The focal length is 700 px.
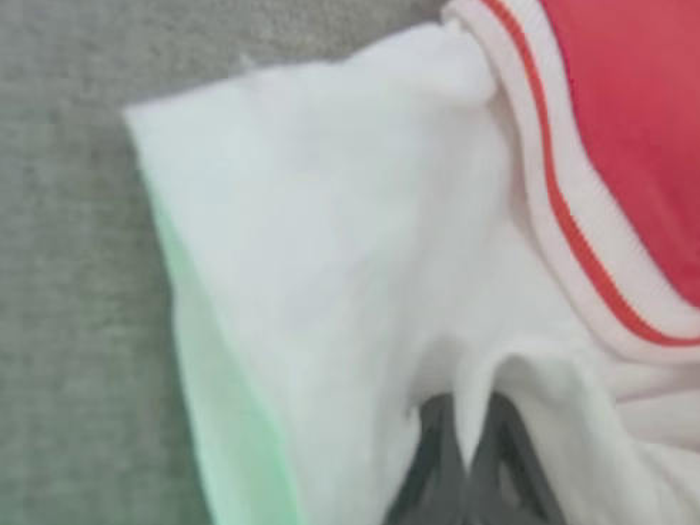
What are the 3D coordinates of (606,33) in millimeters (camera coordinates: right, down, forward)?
(43, -39, 115)

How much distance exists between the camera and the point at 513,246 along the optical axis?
0.340 ft

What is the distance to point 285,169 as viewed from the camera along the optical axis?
0.284ft

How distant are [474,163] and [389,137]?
1.5 centimetres

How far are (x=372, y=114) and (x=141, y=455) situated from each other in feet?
0.16

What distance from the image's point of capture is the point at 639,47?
0.386 ft

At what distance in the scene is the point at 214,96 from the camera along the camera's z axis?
89 millimetres

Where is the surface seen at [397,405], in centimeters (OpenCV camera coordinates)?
(0.6, 1.7, 8.5)

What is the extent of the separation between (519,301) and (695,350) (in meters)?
0.03

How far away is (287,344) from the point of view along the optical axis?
0.08 meters

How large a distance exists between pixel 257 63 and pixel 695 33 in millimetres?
92

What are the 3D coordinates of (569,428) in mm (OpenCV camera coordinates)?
(28, 22, 87)

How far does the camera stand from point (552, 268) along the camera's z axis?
0.10m

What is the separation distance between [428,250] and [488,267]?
0.01 m

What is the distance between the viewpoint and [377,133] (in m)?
0.09

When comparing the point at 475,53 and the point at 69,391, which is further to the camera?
the point at 475,53

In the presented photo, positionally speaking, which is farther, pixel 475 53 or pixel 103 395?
pixel 475 53

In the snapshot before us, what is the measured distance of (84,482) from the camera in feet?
0.24

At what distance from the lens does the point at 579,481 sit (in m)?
0.09
